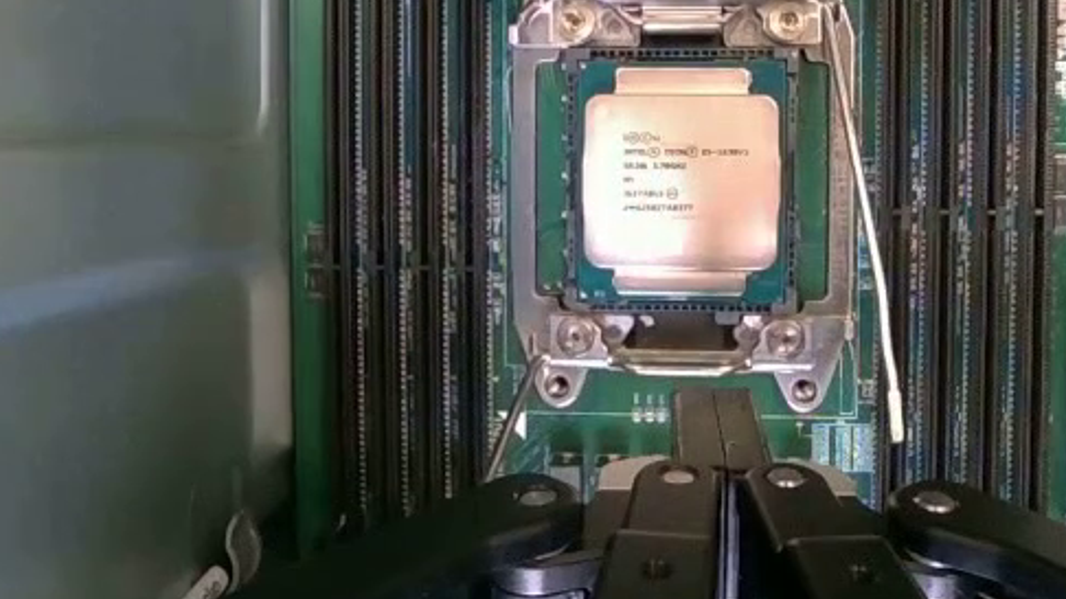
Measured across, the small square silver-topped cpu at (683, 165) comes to 43 mm.
